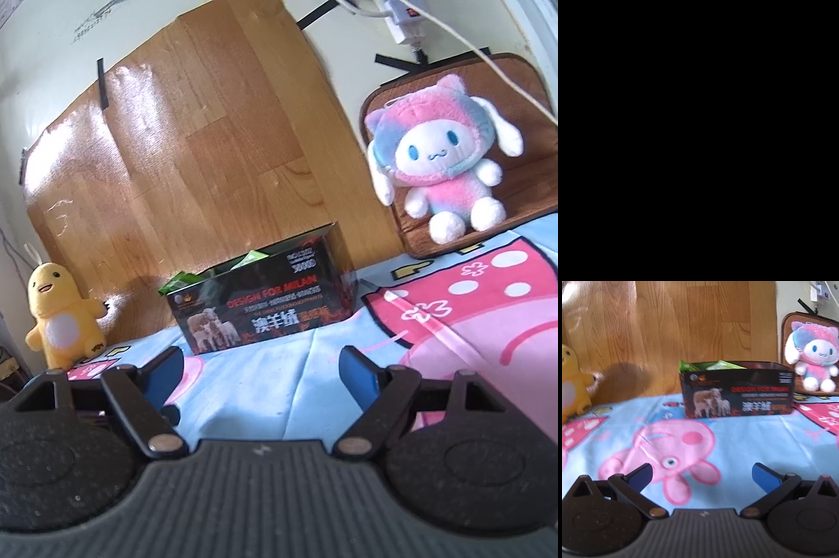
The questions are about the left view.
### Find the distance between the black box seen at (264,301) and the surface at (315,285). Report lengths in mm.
~54mm

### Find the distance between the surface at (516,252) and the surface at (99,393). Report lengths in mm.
~342mm

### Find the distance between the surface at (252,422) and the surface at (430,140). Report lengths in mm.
~337mm

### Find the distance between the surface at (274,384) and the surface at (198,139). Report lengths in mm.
~427mm

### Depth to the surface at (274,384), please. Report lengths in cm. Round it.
The depth is 24cm.

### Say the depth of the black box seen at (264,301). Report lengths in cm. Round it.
It's roughly 31cm from the lens.

